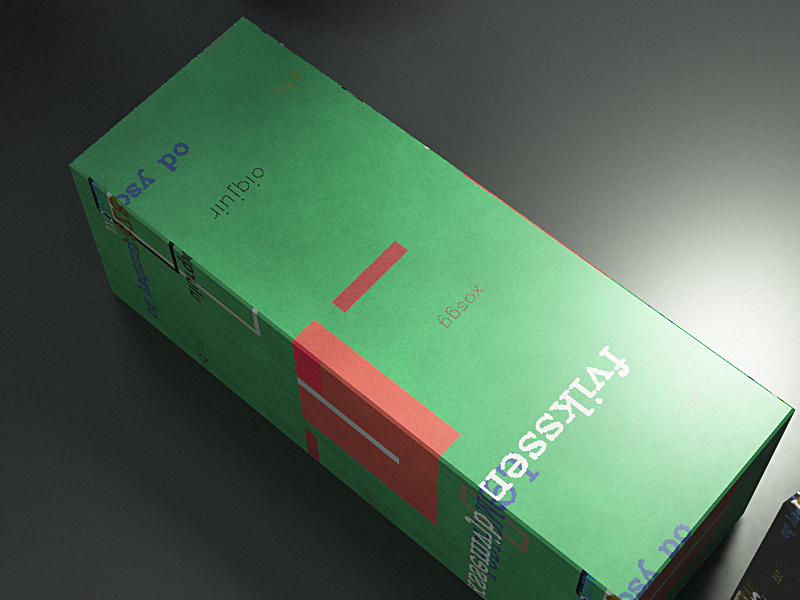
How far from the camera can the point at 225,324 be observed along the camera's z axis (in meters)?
0.433

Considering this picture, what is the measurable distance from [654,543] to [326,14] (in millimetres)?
253

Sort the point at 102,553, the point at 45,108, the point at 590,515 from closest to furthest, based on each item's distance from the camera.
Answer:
1. the point at 590,515
2. the point at 102,553
3. the point at 45,108

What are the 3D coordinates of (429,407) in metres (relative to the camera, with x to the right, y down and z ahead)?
(0.007, 0.027, 0.393)

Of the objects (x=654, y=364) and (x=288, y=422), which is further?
(x=288, y=422)

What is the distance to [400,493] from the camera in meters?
0.429

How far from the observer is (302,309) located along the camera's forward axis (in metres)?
0.407

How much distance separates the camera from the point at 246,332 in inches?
16.71

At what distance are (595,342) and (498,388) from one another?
0.029m

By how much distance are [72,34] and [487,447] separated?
24.7 centimetres

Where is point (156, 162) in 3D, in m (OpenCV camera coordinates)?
(-0.068, -0.038, 0.430)

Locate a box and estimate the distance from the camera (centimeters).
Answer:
(422, 333), 40.3 centimeters

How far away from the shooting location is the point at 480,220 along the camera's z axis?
1.378ft

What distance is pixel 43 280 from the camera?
1.629ft

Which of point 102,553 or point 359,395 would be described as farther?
point 102,553

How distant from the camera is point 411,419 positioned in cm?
39.1

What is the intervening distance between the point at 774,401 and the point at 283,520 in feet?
0.489

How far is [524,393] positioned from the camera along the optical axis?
39.4 centimetres
